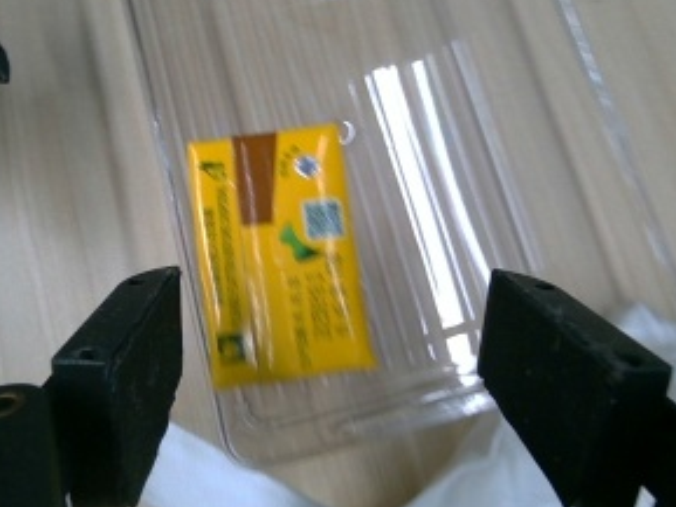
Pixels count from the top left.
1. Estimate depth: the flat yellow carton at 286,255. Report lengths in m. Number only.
0.123
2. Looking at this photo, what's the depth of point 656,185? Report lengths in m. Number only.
0.270
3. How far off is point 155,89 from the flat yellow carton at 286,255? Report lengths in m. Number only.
0.172
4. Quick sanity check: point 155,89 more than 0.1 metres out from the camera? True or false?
true
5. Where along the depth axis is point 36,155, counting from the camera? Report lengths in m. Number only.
0.236
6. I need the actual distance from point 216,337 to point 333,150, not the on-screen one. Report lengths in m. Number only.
0.055
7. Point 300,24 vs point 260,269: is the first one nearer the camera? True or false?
false
